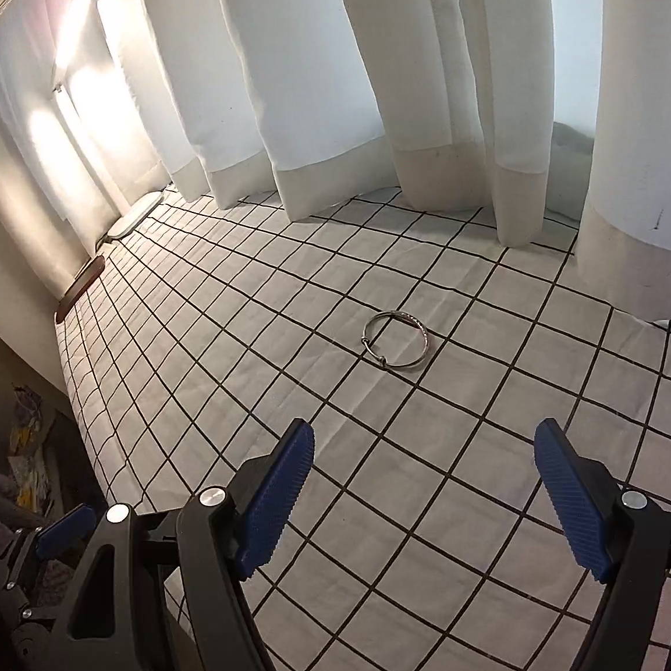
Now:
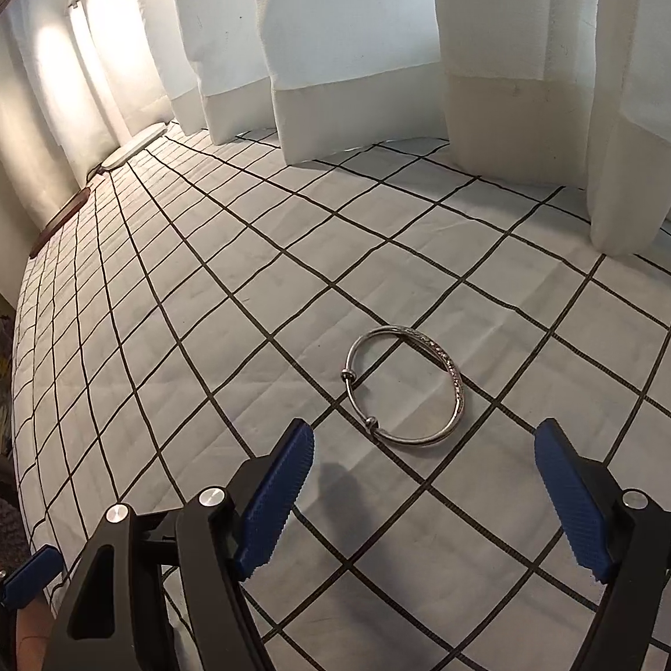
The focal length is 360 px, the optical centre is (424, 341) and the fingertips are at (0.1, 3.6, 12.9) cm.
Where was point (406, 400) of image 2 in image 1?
[399, 347]
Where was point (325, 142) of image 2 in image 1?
[317, 202]
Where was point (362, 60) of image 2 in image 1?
[336, 143]
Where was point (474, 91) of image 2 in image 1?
[411, 159]
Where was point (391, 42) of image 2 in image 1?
[354, 127]
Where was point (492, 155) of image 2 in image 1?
[431, 197]
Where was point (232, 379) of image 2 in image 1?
[294, 358]
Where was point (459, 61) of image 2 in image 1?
[399, 141]
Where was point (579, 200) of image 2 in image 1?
[491, 214]
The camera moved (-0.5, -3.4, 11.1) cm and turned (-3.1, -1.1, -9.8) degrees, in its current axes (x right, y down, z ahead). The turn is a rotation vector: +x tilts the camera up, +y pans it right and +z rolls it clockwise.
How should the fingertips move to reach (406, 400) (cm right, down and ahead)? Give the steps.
Match in image 1: (399, 347)
Lens distortion: small
Without the rotation = (399, 347) rotated by (3.1, 1.1, 9.8) degrees = (407, 324)
Disparity in y = 324 - 400 = -76 px
Pixels from centre = 324 - 341 = -17 px
Depth = (focal length · move down - pixels from centre · move ahead) / disparity = (360 · (-3.4) - (-17) · 11.1) / (-76) = (-1224 - (-188.7)) / (-76) = -1035.3 / (-76) = 13.6 cm
Right of the camera = (x - centre x) · depth / focal length = (406 - 424) · 13.6 / 360 = -0.7 cm
Down from the camera = (y - centre y) · depth / focal length = (400 - 341) · 13.6 / 360 = 2.2 cm
Offset = (right, down, depth) - fingertips = (-0.7, 2.2, 13.6) - (0.1, 3.6, 12.9) = (-0.8, -1.4, 0.7) cm
Between the fingers? maybe
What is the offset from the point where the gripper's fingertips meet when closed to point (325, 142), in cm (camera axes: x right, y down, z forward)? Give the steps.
Match in image 1: (317, 202)
Lens distortion: too large to triangulate
Depth ≈ 23.3 cm
Right of the camera ≈ -7.4 cm
Down from the camera ≈ -14.9 cm
Offset = (right, down, depth) - fingertips = (-7.4, -14.9, 23.3) - (0.1, 3.6, 12.9) = (-7.5, -18.5, 10.4) cm
Between the fingers? no
